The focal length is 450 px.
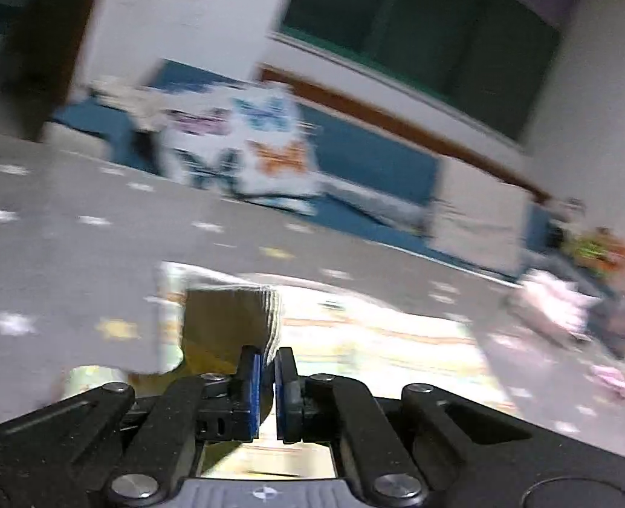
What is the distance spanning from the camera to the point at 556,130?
2.74 meters

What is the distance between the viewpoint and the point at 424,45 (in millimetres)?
2645

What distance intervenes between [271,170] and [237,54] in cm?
67.5

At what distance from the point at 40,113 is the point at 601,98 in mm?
3774

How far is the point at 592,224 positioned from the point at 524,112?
1099mm

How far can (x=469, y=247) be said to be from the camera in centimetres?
208.8

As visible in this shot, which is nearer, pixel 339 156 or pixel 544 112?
pixel 339 156

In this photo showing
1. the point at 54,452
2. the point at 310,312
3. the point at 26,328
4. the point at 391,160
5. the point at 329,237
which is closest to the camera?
the point at 54,452

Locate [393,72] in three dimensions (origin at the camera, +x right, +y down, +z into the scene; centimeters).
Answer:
(54.4, -116.0, 269.9)

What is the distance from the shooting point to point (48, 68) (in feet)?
9.69

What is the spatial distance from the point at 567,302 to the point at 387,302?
34.5 centimetres

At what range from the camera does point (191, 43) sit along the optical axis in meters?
1.78

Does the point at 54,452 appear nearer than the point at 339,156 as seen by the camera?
Yes

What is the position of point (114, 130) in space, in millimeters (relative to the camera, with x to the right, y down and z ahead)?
(-557, -353, 1150)

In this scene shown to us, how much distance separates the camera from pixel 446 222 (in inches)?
82.15

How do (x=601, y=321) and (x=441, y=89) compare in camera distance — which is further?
(x=441, y=89)

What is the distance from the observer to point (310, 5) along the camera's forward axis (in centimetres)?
239.0

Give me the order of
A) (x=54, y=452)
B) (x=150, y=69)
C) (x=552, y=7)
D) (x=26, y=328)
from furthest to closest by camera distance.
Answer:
(x=552, y=7) → (x=150, y=69) → (x=26, y=328) → (x=54, y=452)

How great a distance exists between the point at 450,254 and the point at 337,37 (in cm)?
148.0

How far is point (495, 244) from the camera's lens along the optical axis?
6.979 feet

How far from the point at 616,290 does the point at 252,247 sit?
2226 mm

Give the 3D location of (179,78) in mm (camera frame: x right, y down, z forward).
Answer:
(-547, -742, 1725)

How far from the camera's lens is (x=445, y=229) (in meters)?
2.09
